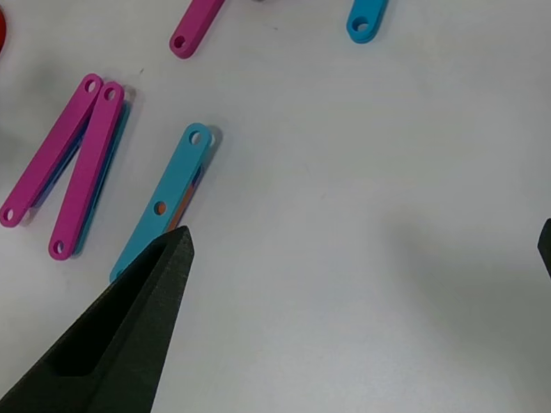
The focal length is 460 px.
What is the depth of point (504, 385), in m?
0.224
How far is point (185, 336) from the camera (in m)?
0.282
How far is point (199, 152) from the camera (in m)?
0.284
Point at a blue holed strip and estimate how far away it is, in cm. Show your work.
Position in the image: (125, 110)
Edges: (76, 255), (129, 102)
Size in the image = sqrt((129 - 76)^2 + (255 - 102)^2) = 162 px
Real size ≈ 11.5 cm
Distance = focal length * real size / size in the image = 460 * 11.5 / 162 = 32.7 cm
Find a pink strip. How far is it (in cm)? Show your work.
Position in the image: (79, 108)
Edges: (5, 225), (99, 77)
Size in the image = sqrt((99 - 5)^2 + (225 - 77)^2) = 175 px
Real size ≈ 13.0 cm
Distance = focal length * real size / size in the image = 460 * 13.0 / 175 = 34.2 cm
